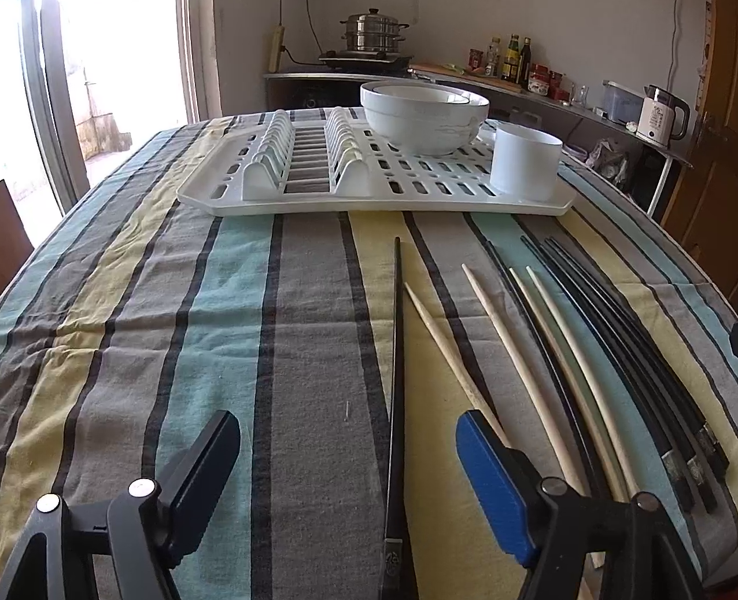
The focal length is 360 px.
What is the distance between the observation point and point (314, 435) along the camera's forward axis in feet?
0.465

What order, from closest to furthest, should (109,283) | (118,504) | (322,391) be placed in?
(118,504), (322,391), (109,283)

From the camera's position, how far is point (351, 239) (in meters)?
0.255

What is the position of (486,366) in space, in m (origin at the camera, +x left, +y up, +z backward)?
(-0.061, -0.034, -0.176)

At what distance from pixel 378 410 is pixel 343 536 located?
59mm

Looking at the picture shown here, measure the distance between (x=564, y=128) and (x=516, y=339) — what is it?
173.9 cm

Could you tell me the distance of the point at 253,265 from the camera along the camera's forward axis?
22.7 centimetres

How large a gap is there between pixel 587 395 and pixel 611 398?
0.019m

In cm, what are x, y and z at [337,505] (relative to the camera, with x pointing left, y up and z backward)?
(1.1, -7.8, -12.0)

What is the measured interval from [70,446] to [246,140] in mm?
424

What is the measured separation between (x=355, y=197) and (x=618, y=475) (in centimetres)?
26.8

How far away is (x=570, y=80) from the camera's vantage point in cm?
125.1

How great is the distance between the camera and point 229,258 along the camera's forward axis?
230 millimetres

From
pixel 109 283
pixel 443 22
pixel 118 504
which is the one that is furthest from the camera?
pixel 443 22

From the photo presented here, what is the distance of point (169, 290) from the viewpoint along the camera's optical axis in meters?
0.207

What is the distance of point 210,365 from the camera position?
164 mm

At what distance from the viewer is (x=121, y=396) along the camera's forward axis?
0.473 feet

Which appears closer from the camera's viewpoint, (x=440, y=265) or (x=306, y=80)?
(x=440, y=265)

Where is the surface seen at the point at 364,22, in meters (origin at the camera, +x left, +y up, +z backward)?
(0.001, 1.202, -1.190)

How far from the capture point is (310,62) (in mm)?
1563

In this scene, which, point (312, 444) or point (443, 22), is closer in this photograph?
point (312, 444)

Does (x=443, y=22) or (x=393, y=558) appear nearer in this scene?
(x=393, y=558)

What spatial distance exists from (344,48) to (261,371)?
76.82 inches
